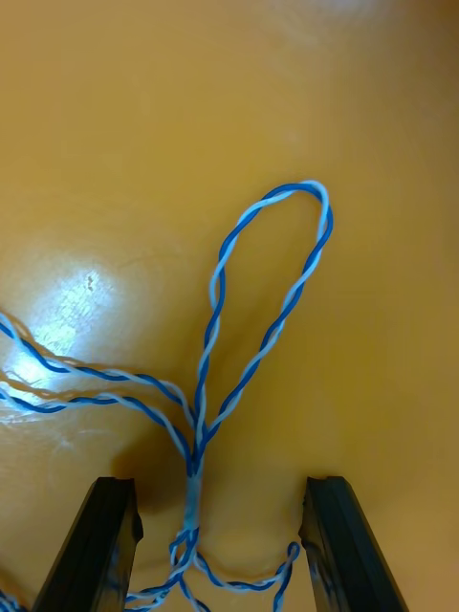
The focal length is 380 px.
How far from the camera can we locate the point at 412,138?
0.234 feet

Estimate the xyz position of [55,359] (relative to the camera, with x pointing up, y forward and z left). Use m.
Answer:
(-0.013, 0.092, 0.040)

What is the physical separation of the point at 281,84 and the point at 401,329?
0.057 metres

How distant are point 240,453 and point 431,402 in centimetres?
4.9

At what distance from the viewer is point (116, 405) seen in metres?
0.095

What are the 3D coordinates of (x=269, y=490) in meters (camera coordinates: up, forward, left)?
(-0.050, 0.101, -0.013)

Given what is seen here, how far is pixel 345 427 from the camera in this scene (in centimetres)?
9.4

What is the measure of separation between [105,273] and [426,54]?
0.075 m

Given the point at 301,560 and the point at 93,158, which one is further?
the point at 301,560

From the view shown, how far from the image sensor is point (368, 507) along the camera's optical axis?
10.1 cm

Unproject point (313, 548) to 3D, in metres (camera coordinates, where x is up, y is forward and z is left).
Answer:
(-0.059, 0.091, -0.022)

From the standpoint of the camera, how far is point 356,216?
0.251 feet

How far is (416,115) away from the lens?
0.070 meters

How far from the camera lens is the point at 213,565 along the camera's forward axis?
111 mm

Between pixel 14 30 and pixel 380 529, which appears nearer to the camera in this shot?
pixel 14 30

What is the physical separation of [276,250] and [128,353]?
42mm

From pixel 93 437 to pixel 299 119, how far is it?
8.9cm

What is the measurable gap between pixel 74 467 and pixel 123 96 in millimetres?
92

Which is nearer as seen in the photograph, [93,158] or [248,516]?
[93,158]

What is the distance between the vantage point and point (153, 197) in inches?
3.06

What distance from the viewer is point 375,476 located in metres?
0.098
